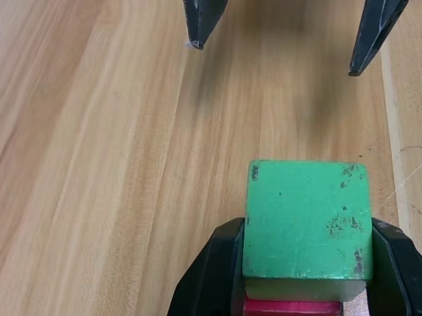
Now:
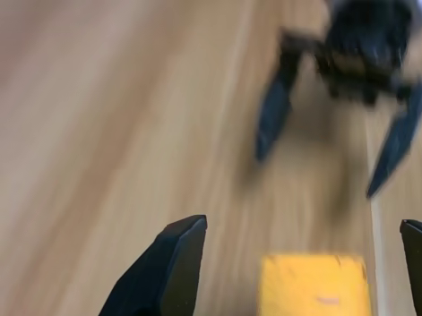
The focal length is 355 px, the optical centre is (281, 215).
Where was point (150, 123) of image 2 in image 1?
[107, 32]
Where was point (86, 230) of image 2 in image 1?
[36, 160]
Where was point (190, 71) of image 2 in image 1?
out of view
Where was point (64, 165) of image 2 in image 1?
[8, 88]
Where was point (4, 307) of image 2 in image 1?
out of view
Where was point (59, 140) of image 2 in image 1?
[0, 60]
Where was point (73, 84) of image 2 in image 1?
out of view
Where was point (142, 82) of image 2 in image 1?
out of view
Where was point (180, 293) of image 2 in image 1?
on the gripper
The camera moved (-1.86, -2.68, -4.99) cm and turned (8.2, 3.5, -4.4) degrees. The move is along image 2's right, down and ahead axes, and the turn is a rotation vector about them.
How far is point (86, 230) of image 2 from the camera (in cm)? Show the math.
In image 1: (36, 160)
Lens distortion: small
Corrected for the turn = (36, 160) rotated by (-8.2, -3.5, 4.4) degrees = (10, 190)
Disparity in x = 10 - 86 = -76 px
Pixels from centre = 10 - 281 = -271 px
Depth = (focal length · move right - pixels from centre · move ahead) / disparity = (355 · (-1.86) - (-271) · (-4.99)) / (-76) = (-660.3 - 1352.29) / (-76) = -2012.59 / (-76) = 26.5 cm
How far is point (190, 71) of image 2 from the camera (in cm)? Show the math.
In image 1: out of view, so can't triangulate
Depth by eye ≈ 37.7 cm
